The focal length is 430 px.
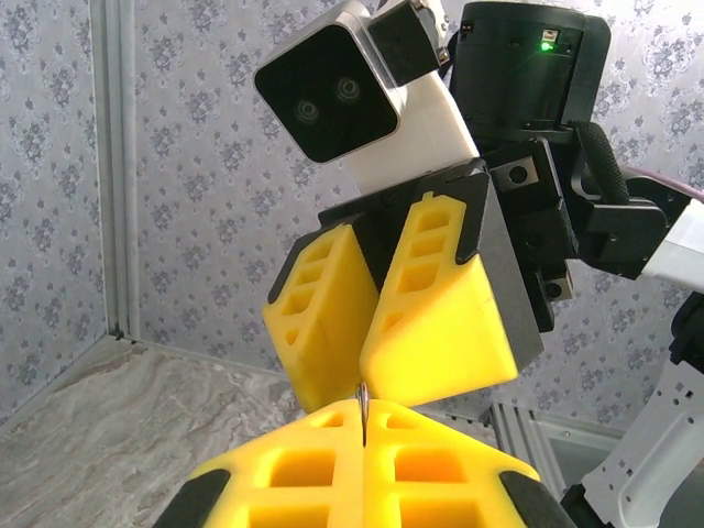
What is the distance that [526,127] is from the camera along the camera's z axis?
0.670 feet

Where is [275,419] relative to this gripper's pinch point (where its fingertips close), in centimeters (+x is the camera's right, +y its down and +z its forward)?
(-13.1, 21.0, 58.9)

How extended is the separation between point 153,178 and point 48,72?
206 millimetres

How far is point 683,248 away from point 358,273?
0.240m

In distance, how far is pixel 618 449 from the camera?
17.89 inches

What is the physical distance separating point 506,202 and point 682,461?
0.414 m

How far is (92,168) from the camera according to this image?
673mm

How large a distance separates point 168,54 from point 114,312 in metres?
0.470

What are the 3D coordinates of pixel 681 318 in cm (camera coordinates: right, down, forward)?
(30.9, 5.1, 40.7)

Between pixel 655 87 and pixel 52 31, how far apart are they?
2.617 ft

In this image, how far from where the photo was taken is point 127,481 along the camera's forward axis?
1.781 feet

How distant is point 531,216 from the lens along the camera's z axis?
0.151 m

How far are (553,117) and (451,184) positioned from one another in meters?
0.106

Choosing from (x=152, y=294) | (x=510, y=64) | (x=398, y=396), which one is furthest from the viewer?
(x=152, y=294)

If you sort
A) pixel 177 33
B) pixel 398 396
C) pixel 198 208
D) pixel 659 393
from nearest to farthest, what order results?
pixel 398 396 → pixel 659 393 → pixel 177 33 → pixel 198 208

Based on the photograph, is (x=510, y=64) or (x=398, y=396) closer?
(x=398, y=396)

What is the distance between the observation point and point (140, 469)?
560 millimetres

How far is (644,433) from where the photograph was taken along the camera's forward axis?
1.410ft

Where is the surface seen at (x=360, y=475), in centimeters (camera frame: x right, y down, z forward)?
(0.0, 3.1, 6.3)

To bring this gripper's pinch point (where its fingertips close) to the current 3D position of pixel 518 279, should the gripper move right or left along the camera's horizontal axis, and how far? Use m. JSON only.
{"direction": "right", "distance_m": 0.047}

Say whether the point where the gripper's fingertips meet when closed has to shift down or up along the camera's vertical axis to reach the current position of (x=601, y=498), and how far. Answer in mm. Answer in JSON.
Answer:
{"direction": "down", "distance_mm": 219}

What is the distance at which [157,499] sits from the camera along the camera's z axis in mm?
529

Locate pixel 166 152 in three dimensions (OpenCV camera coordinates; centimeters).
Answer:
(-31.0, -18.3, 69.8)

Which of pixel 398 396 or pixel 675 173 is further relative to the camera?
pixel 675 173

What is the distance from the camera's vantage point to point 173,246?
76.8 centimetres

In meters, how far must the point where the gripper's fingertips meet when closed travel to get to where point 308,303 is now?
0.048

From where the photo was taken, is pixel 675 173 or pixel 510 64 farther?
pixel 675 173
